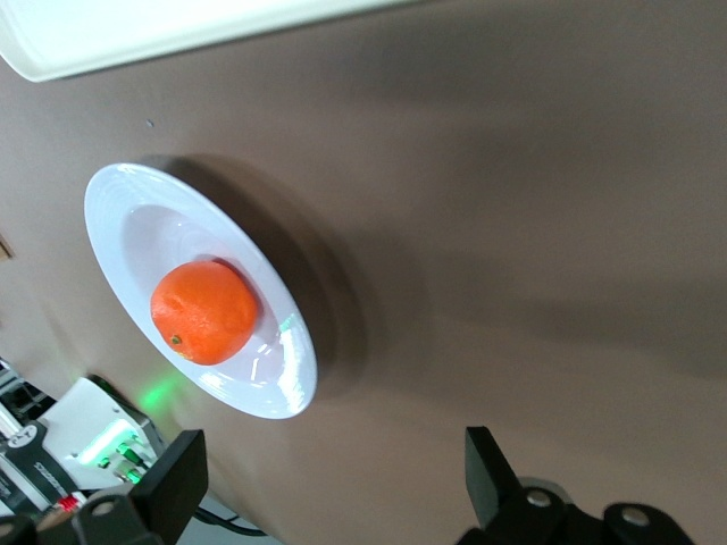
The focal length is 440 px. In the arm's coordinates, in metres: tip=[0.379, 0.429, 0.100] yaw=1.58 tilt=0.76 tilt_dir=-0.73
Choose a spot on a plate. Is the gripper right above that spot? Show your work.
Plate: at (150, 224)
Going straight down, the gripper lands at: (445, 289)
Offset right in the image ≈ -0.220 m
Offset up in the image ≈ -0.016 m (measured parallel to the ground, though from here the point appears above the landing spot)
Image right, in the arm's axes = (cos(yaw), sin(yaw)) = (cos(1.58), sin(1.58)) = (-0.009, 1.000)
Image up, in the arm's axes = (-sin(yaw), cos(yaw)) = (-1.000, -0.009)
Move = offset right × image right + offset up × image up = -0.220 × (-0.009, 1.000) + (-0.016) × (-1.000, -0.009) = (0.018, -0.220) m
New position = tip + move = (0.379, 0.429) + (0.018, -0.220) = (0.397, 0.209) m
Length of the move = √(0.018² + (-0.220)²) = 0.221 m
Lined up (within 0.02 m)? 0.221 ≥ 0.02, so no
